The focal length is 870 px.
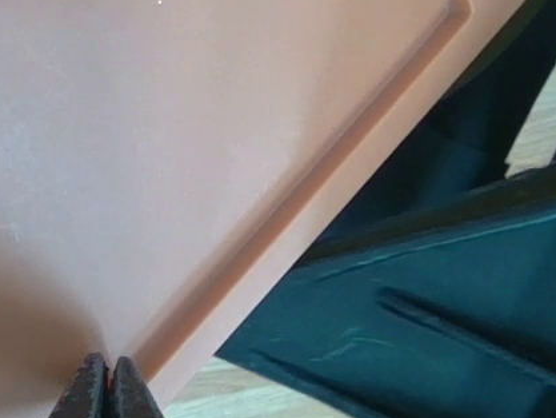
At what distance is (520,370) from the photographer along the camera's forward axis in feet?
0.575

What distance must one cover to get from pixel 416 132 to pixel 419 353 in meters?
0.064

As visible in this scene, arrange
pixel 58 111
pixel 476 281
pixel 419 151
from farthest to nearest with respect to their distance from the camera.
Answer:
1. pixel 419 151
2. pixel 476 281
3. pixel 58 111

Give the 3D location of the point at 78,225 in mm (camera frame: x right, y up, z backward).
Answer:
(-32, -2, -134)

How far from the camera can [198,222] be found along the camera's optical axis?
0.491ft

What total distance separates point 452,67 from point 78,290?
0.268 feet

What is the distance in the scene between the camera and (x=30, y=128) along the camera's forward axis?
0.124m

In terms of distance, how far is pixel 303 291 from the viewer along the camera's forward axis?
168 millimetres

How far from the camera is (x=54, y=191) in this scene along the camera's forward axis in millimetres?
130

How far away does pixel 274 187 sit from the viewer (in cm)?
15.7

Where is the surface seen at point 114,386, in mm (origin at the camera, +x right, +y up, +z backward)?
(-24, -26, -123)

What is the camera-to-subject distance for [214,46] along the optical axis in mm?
139

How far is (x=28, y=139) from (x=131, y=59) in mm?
20

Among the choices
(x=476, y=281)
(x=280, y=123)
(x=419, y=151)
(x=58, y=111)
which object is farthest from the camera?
(x=419, y=151)

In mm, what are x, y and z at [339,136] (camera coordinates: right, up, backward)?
(10, 13, -163)

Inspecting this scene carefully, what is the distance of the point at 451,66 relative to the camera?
0.560 feet

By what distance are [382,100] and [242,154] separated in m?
0.031

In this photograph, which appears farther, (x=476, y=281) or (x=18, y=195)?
(x=476, y=281)

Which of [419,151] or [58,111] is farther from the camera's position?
[419,151]

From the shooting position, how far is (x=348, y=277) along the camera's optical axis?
169 millimetres

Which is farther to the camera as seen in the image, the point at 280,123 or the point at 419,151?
the point at 419,151

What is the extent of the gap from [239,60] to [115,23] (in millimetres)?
24
